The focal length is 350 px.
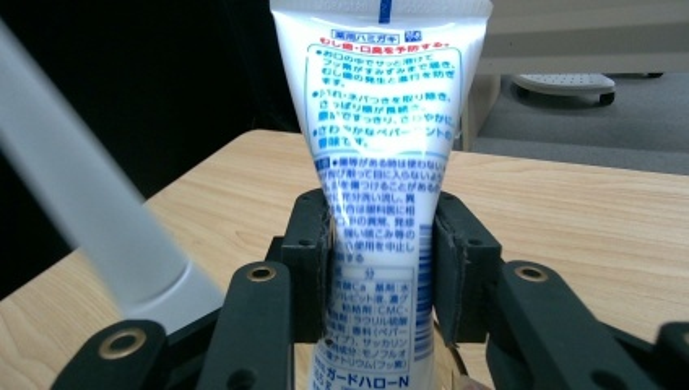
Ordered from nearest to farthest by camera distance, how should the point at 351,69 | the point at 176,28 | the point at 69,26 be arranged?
1. the point at 351,69
2. the point at 69,26
3. the point at 176,28

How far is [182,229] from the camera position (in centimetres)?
35.1

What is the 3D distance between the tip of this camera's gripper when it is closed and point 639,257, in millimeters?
216

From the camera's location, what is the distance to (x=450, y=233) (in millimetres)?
79

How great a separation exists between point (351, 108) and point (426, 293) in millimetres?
47

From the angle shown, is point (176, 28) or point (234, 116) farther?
point (234, 116)

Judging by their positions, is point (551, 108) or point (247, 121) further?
point (551, 108)

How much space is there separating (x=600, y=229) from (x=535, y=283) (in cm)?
23.5

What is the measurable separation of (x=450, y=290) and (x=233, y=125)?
5.203 feet

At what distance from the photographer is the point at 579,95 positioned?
1.58m

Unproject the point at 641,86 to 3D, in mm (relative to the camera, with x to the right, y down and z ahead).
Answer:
(1370, -498, 1617)

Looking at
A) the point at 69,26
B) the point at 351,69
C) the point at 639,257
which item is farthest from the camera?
the point at 69,26

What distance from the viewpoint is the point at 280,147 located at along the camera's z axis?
0.46 metres

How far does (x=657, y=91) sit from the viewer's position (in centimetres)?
155.7

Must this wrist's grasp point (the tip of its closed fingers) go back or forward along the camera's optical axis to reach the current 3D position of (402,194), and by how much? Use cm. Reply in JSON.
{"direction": "back", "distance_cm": 3.2}

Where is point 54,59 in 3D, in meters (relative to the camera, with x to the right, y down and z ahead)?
(-0.846, -0.396, 1.025)

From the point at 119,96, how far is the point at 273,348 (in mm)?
1403

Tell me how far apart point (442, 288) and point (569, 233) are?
0.22 metres

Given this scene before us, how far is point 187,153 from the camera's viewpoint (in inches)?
56.58

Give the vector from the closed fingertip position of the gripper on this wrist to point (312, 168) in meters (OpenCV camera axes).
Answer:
(-0.044, -0.037, 0.287)

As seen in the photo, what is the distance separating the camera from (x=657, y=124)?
1373 millimetres

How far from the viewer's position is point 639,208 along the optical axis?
25.7 cm

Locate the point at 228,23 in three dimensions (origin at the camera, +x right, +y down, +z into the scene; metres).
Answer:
(-0.395, -0.586, 1.201)

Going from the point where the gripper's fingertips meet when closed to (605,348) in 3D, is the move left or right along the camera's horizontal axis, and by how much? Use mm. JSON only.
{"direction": "right", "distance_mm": 29}

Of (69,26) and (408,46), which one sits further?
(69,26)

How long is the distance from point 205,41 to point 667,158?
5.597 ft

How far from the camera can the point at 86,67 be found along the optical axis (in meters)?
1.09
